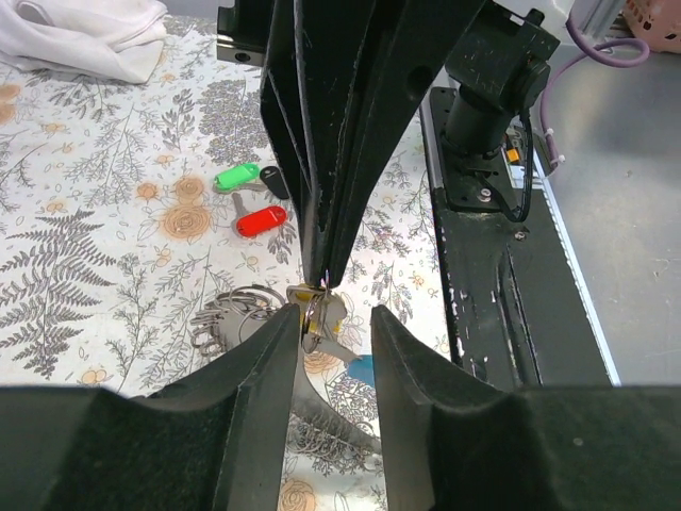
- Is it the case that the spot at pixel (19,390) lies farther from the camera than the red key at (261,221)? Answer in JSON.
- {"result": false}
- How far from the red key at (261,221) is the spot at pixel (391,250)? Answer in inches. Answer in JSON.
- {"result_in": 4.8}
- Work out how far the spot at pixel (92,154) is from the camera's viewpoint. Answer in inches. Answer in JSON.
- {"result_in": 16.3}
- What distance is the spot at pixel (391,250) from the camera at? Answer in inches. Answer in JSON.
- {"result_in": 14.9}
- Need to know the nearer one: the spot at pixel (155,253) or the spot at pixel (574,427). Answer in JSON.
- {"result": "spot at pixel (574,427)"}
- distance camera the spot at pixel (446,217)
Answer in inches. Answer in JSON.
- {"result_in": 15.9}
